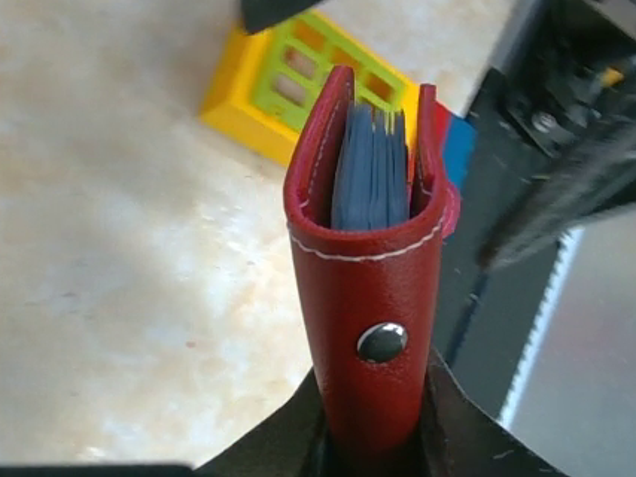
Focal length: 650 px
Question: depth from camera for the spot at pixel [49, 218]
A: 26.6 cm
B: 56.9 cm
Answer: A

Question: How much distance separates the camera from the spot at pixel [620, 131]?
A: 19.0 cm
B: 12.8 cm
Answer: B

Question: what is distance of the spot at pixel [79, 248] to the camera
A: 43.7 cm
B: 70.5 cm
C: 113.6 cm
D: 27.1 cm
Answer: D

Question: how much deeper in the frame is the spot at pixel [617, 379] than the spot at pixel [72, 184]
A: 18.8 cm
B: 38.2 cm
C: 9.3 cm
Answer: A

Question: What distance is the spot at pixel [575, 367] from the camera at?
A: 68.2 cm
B: 107.6 cm
C: 43.3 cm
Answer: C

Question: Distance from camera to the spot at pixel [510, 94]: does it exceed 20 cm?
A: Yes
B: No
Answer: A

